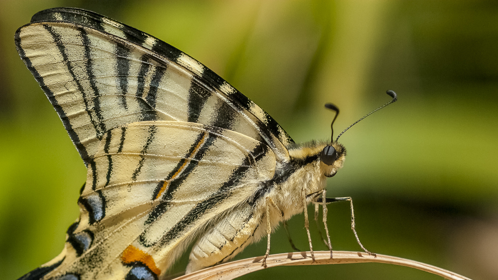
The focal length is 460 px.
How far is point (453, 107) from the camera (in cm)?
9.0
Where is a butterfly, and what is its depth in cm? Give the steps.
Position in the image: (156, 160)
Endpoints: (17, 47), (362, 246)
Size in the image = √((362 − 17)² + (246 − 47)²) = 398 px
Physical size ≈ 5.3 cm
Depth = focal length × physical size ÷ size in the image = 460 × 5.3 ÷ 398 = 6.1 cm
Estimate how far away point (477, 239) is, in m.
0.087
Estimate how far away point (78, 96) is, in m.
0.061
